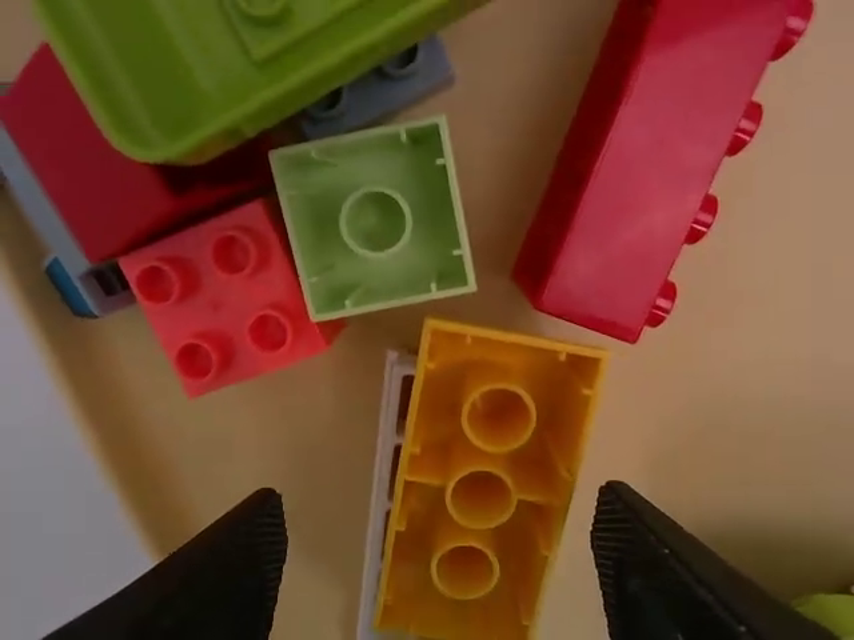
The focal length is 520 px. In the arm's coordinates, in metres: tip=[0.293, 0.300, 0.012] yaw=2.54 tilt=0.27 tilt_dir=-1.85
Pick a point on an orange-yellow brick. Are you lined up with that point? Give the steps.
Orange-yellow brick: at (481, 500)
Spot straight below the gripper: (443, 501)
Error right in the picture ~ 0.007 m
Error up in the picture ~ -0.001 m
Picture right, in the arm's axes = (cos(yaw), sin(yaw)) = (cos(2.54), sin(2.54)) = (-0.824, 0.566)
Picture up, in the arm's axes = (-sin(yaw), cos(yaw)) = (-0.566, -0.824)
Move = error right * picture right + error up * picture up = 0.007 * (-0.824, 0.566) + (-0.001) * (-0.566, -0.824) = (-0.005, 0.005) m
New position = tip + move = (0.293, 0.300) + (-0.005, 0.005) = (0.288, 0.305) m
Distance to move = sqrt((-0.005)**2 + 0.005**2) = 0.007 m
Lined up (within 0.02 m)? 0.007 < 0.02, so yes
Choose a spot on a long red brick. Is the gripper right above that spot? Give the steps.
Long red brick: at (641, 160)
Spot straight below the gripper: (443, 501)
Error right in the picture ~ 0.032 m
Error up in the picture ~ 0.062 m
Picture right, in the arm's axes = (cos(yaw), sin(yaw)) = (cos(2.54), sin(2.54)) = (-0.824, 0.566)
Picture up, in the arm's axes = (-sin(yaw), cos(yaw)) = (-0.566, -0.824)
Move = error right * picture right + error up * picture up = 0.032 * (-0.824, 0.566) + 0.062 * (-0.566, -0.824) = (-0.061, -0.033) m
New position = tip + move = (0.293, 0.300) + (-0.061, -0.033) = (0.232, 0.267) m
Distance to move = sqrt((-0.061)**2 + (-0.033)**2) = 0.069 m
Lined up (within 0.02 m)? 0.069 >= 0.02, so no
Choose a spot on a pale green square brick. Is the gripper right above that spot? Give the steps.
Pale green square brick: at (375, 218)
Spot straight below the gripper: (443, 501)
Error right in the picture ~ -0.013 m
Error up in the picture ~ 0.053 m
Picture right, in the arm's axes = (cos(yaw), sin(yaw)) = (cos(2.54), sin(2.54)) = (-0.824, 0.566)
Picture up, in the arm's axes = (-sin(yaw), cos(yaw)) = (-0.566, -0.824)
Move = error right * picture right + error up * picture up = -0.013 * (-0.824, 0.566) + 0.053 * (-0.566, -0.824) = (-0.019, -0.051) m
New position = tip + move = (0.293, 0.300) + (-0.019, -0.051) = (0.274, 0.249) m
Distance to move = sqrt((-0.019)**2 + (-0.051)**2) = 0.054 m
Lined up (within 0.02 m)? 0.054 >= 0.02, so no
